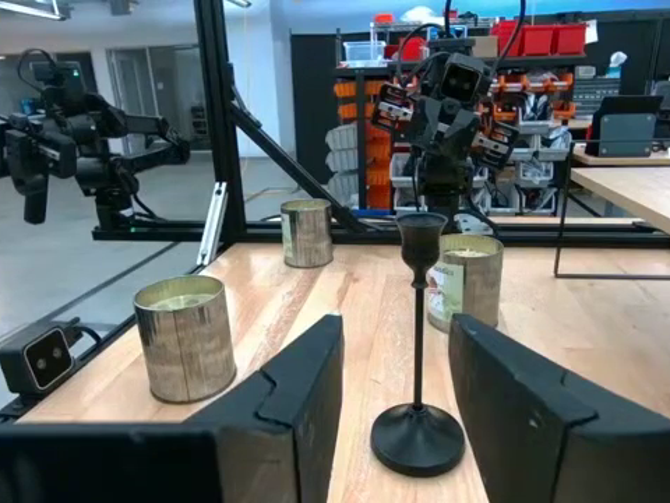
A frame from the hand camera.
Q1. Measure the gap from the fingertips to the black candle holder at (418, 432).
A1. From the fingertips, the distance to the black candle holder at (418, 432) comes to 9.4 inches.

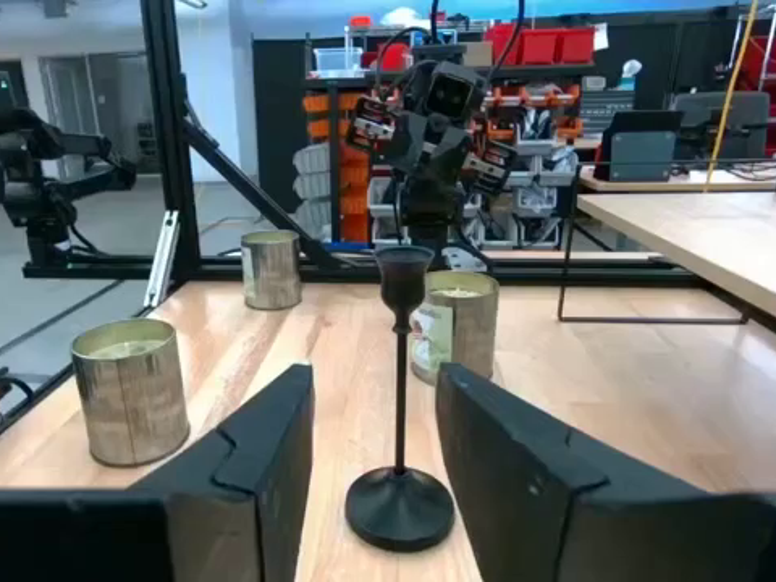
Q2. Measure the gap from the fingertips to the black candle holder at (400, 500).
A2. From the fingertips, the distance to the black candle holder at (400, 500) comes to 9.4 inches.

